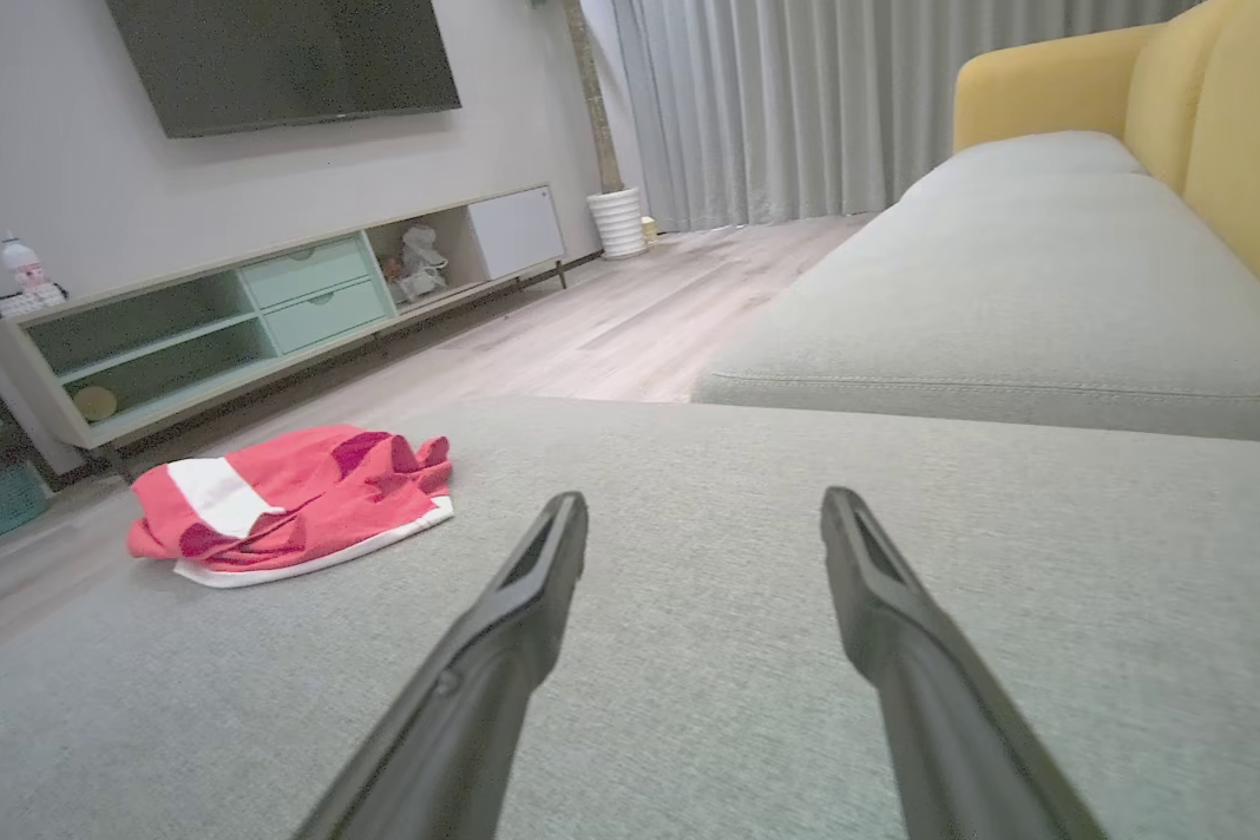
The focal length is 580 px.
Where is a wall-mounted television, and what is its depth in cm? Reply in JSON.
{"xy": [283, 50], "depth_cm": 194.0}
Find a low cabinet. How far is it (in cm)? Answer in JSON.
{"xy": [234, 310], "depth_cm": 179.4}
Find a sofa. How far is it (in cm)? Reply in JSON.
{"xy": [1038, 332], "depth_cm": 49.8}
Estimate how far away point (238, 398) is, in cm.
203.3
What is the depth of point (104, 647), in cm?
30.8
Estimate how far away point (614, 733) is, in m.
0.19
